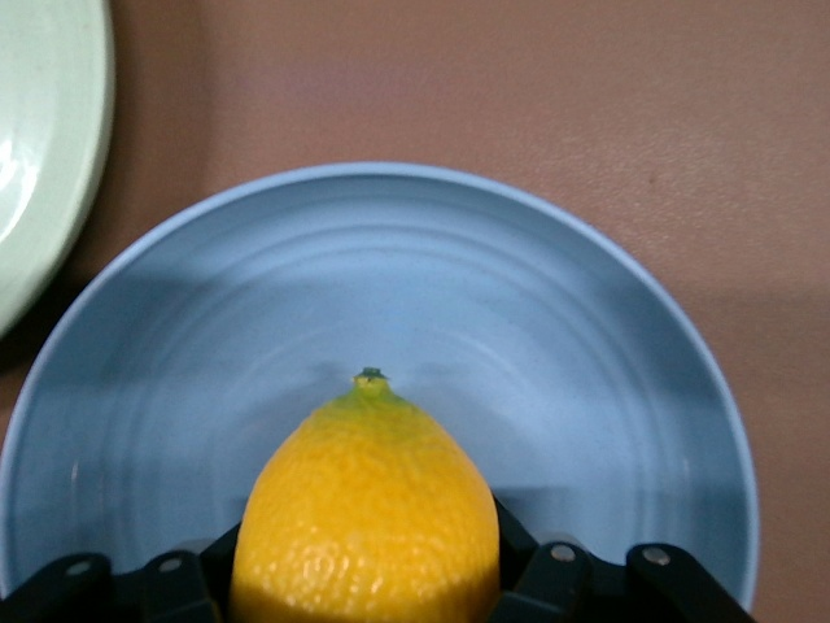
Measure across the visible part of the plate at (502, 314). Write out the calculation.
Real size ≈ 17.1 cm
Opposite edges: (31, 372), (727, 386)
Size in pixels = √((727 - 31)² + (386 - 372)²) = 696 px
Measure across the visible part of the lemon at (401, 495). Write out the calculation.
Real size ≈ 5.0 cm
Opposite edges: (250, 495), (490, 495)
Size in pixels = 490 - 250 = 240 px
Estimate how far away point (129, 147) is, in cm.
14.3
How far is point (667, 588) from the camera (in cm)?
9.3
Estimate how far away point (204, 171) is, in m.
0.144
